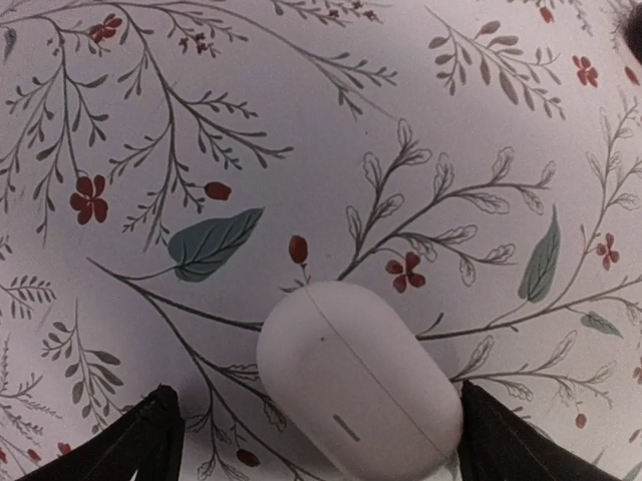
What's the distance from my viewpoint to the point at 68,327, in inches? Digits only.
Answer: 3.9
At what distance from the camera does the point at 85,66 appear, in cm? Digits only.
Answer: 10.6
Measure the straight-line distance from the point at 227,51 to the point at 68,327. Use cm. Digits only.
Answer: 11.4
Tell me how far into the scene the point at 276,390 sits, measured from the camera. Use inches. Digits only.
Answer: 3.1
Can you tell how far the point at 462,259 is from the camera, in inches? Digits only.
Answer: 4.0
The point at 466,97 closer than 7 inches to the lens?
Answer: Yep
